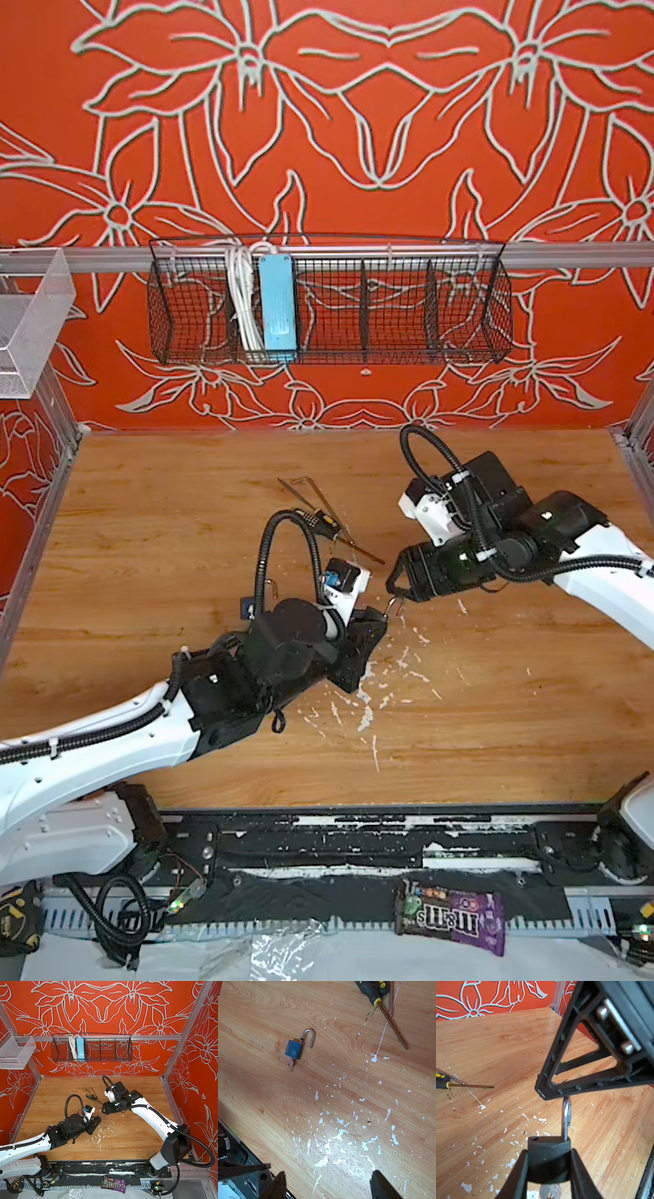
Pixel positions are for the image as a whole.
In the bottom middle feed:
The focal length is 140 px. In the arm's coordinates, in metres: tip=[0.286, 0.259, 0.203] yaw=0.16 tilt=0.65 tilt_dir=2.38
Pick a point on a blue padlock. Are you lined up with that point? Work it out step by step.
Blue padlock: at (294, 1049)
Going straight down, the gripper lands at: (368, 1130)
Offset right in the picture ≈ -0.164 m
Offset up in the picture ≈ 0.168 m
Picture right, in the arm's axes = (cos(yaw), sin(yaw)) = (cos(0.16), sin(0.16)) = (0.987, 0.159)
Picture up, in the arm's axes = (-sin(yaw), cos(yaw)) = (-0.159, 0.987)
Move = offset right * picture right + offset up * picture up = -0.164 * (0.987, 0.159) + 0.168 * (-0.159, 0.987) = (-0.189, 0.140) m
New position = tip + move = (0.286, 0.259) + (-0.189, 0.140) = (0.097, 0.399) m
Length of the move = sqrt((-0.189)^2 + 0.140^2) = 0.235 m
Lined up (within 0.02 m)? 0.235 >= 0.02, so no
